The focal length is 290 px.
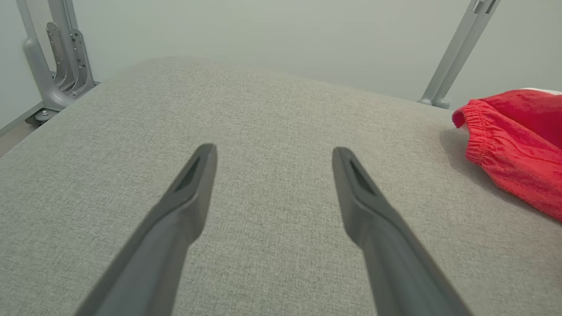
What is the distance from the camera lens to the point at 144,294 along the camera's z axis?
6.1 centimetres

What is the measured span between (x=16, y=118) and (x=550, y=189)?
3.145ft

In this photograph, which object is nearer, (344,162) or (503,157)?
(344,162)

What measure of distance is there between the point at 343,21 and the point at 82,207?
619 millimetres

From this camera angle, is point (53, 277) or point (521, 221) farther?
point (521, 221)

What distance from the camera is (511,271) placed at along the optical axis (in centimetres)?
23.2

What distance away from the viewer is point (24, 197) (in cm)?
21.5

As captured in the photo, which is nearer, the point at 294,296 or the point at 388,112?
the point at 294,296

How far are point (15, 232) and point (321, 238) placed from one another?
223mm

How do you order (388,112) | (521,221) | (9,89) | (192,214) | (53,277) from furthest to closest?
(9,89) > (388,112) > (521,221) > (53,277) > (192,214)

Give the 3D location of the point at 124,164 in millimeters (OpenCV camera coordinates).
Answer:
(-139, 6, 251)

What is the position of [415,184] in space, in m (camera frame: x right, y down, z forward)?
(0.129, 0.025, 0.285)

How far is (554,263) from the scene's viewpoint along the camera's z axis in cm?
24.4

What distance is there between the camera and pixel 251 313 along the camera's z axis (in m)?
0.18

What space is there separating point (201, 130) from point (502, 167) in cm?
29.4

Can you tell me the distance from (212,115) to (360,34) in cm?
48.1

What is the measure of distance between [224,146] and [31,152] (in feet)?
0.59

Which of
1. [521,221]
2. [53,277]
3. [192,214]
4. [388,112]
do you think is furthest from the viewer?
[388,112]

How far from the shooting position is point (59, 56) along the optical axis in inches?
28.21

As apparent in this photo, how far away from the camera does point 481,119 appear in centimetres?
30.4

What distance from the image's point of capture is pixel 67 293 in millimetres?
173

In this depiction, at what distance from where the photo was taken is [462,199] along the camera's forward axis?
0.923ft

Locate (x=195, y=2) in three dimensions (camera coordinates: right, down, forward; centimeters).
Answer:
(-19.8, -36.2, 63.7)
